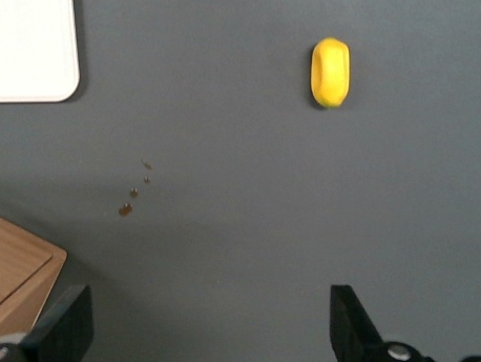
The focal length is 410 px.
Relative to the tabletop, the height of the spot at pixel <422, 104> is 0.000 meters.
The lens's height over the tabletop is 0.537 meters.
